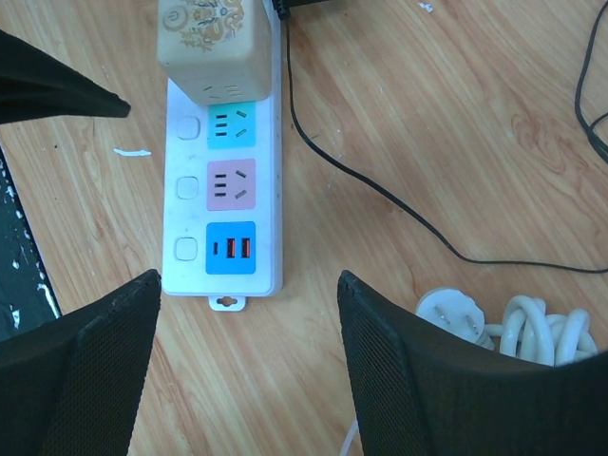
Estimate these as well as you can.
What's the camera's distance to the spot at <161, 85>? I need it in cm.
31.7 cm.
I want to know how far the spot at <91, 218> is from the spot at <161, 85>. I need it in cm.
12.2 cm.
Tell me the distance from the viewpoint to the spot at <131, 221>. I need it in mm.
308 mm.
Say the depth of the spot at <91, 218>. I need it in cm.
31.4 cm.
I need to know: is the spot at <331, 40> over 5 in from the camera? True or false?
True.
